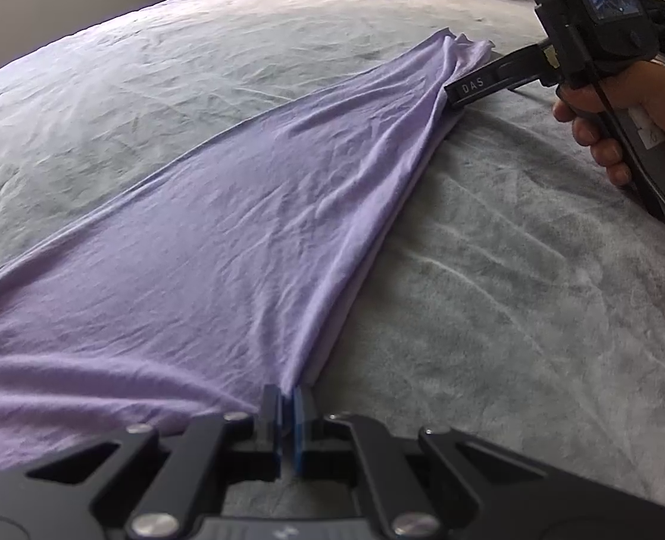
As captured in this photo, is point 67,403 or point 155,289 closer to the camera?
point 67,403

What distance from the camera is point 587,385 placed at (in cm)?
16.0

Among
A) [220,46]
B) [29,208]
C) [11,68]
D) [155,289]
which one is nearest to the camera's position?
[155,289]

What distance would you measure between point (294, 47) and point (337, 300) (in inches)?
17.90

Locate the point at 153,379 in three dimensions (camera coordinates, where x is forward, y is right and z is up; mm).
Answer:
(170, -73, -45)

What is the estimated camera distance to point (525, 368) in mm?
169

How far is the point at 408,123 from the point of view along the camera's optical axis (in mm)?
321

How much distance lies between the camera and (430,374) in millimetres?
172

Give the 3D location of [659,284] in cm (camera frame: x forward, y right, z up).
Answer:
(19.6, 18.1, -0.5)

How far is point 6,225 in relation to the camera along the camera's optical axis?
0.278 m

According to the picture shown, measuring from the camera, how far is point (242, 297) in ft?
0.669

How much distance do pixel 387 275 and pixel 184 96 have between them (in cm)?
33.8

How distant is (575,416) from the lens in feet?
0.493

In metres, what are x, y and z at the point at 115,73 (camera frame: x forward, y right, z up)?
(0.559, -0.313, 0.299)

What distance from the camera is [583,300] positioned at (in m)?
0.193

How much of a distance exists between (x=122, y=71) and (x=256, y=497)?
63.3 centimetres

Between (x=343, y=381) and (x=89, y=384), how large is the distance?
109 mm

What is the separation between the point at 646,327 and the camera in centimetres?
17.7

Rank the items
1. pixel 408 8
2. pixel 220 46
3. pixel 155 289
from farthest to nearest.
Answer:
pixel 408 8 > pixel 220 46 > pixel 155 289

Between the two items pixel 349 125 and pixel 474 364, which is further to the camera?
pixel 349 125

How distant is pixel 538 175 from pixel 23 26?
2522 millimetres

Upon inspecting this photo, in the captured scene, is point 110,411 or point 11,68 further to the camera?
point 11,68

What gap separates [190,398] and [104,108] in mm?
424
